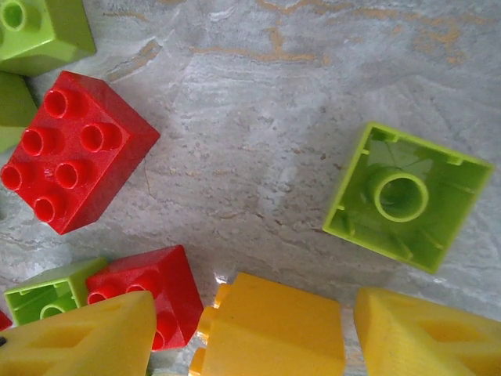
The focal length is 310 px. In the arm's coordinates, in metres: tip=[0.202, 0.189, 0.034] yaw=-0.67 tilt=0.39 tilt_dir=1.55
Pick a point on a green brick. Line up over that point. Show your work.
Green brick: pixel (405, 195)
Where the gripper would land: (255, 302)
Error right in the image ~ 0.044 m
Error up in the image ~ 0.032 m
Image right, in the arm's axes = (cos(yaw), sin(yaw)) = (cos(-0.67), sin(-0.67)) = (0.784, -0.621)
Image up, in the arm's axes = (-sin(yaw), cos(yaw)) = (0.621, 0.784)
Move = error right * image right + error up * image up = 0.044 * (0.784, -0.621) + 0.032 * (0.621, 0.784) = (0.054, -0.002) m
Goal = tip + move = (0.202, 0.189) + (0.054, -0.002) = (0.256, 0.187) m
Distance to move = sqrt(0.054**2 + (-0.002)**2) = 0.054 m
Lined up already (within 0.02 m)? 0.054 >= 0.02, so no
